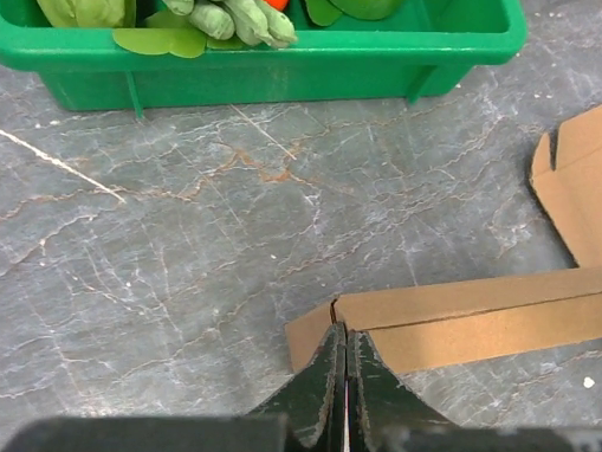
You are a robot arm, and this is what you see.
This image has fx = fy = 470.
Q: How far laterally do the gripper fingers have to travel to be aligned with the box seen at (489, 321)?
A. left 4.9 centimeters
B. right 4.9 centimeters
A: B. right 4.9 centimeters
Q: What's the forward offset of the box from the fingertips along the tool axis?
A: 1.1 centimeters
